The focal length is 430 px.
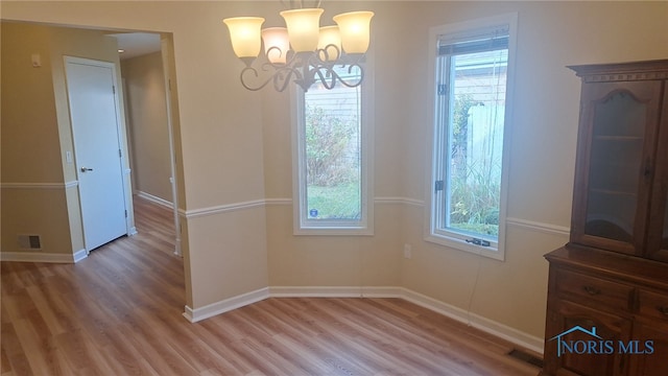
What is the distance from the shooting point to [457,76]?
3209mm

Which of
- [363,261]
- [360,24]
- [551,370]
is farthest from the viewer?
[363,261]

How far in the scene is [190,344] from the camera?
3.08m

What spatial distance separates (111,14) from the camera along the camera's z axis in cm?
284

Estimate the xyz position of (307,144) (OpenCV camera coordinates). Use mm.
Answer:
(-226, -368, 3674)

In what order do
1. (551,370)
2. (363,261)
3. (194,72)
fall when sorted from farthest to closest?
(363,261) > (194,72) > (551,370)

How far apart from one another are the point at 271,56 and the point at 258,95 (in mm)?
1359

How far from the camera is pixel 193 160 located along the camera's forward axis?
3256 millimetres

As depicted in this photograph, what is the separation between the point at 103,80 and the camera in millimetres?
5238

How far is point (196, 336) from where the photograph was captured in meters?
3.19

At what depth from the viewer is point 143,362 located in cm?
285

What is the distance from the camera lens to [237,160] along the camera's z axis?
349cm

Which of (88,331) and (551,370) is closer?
(551,370)

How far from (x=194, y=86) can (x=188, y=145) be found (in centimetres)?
44

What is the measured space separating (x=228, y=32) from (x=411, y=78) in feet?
4.78

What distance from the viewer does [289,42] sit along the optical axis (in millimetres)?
2012

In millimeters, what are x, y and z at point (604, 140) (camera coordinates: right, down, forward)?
(1435, -252, 2289)

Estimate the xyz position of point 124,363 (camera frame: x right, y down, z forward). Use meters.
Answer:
(-1.38, 1.16, 2.85)

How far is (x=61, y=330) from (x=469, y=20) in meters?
3.78

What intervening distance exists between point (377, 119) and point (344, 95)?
13.2 inches

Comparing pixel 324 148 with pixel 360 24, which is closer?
pixel 360 24

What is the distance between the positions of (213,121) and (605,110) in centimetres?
258

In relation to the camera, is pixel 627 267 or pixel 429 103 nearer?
pixel 627 267
